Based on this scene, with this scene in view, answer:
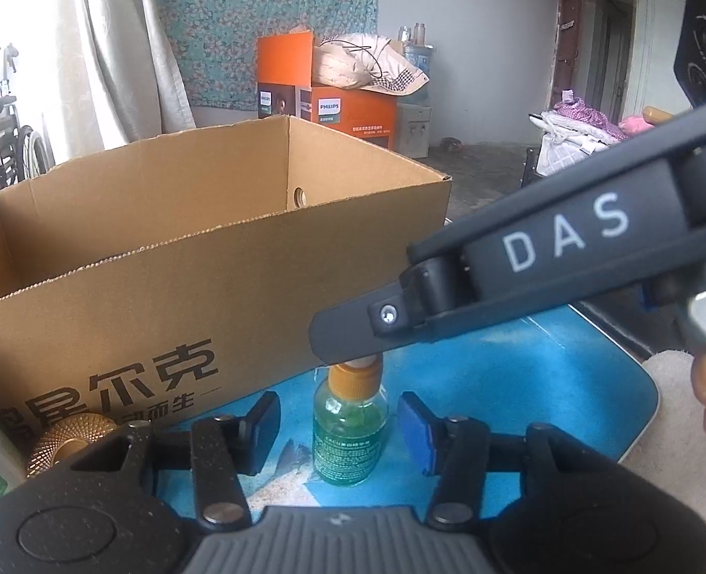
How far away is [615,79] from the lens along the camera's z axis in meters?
3.02

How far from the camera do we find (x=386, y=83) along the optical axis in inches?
53.55

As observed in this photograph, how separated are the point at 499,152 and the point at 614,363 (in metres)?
2.76

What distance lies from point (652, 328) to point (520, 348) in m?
0.27

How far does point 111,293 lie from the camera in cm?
14.5

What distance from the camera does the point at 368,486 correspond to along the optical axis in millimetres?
179

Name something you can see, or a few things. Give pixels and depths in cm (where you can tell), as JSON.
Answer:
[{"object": "small green glass dropper bottle", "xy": [347, 436]}, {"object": "open cardboard box", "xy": [139, 288], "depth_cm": 15.2}]

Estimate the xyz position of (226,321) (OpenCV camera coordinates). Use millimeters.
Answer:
(-65, 18, 191)

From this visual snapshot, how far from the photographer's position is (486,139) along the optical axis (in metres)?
2.76

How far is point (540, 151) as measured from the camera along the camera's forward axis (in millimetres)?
1371

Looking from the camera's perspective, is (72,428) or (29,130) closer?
(72,428)

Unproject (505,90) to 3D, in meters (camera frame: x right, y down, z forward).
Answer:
(1.196, -1.539, 2.591)

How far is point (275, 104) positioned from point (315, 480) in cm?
154.9

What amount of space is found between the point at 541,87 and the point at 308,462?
3.56 metres

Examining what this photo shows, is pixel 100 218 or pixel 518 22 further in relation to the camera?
pixel 518 22

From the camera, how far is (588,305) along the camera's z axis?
0.42 meters

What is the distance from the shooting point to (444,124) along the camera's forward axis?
8.053ft

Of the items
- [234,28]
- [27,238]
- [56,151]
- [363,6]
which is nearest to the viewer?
[27,238]
